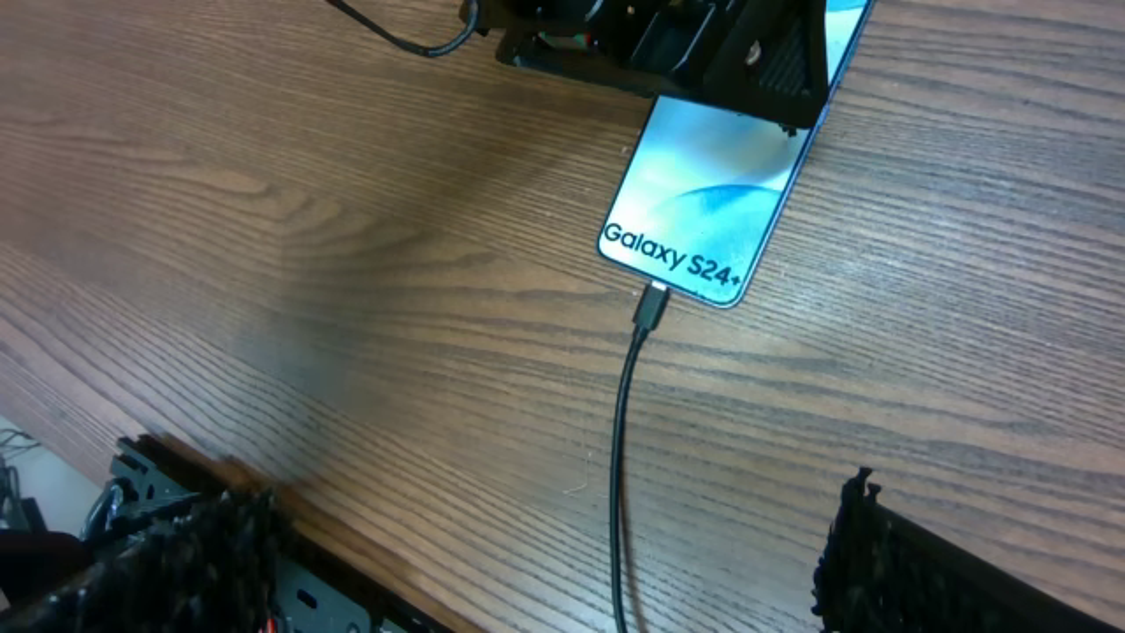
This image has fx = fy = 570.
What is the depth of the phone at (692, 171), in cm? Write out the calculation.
True size ≈ 7.5 cm
Opposite edges: (637, 147), (779, 210)
Apparent size = √((779 − 637)² + (210 − 147)²) = 155 px
Depth = focal length × true size / apparent size = 570 × 7.5 / 155 = 27.6 cm
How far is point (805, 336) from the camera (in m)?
0.252
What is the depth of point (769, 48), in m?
0.178
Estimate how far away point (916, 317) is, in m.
0.236
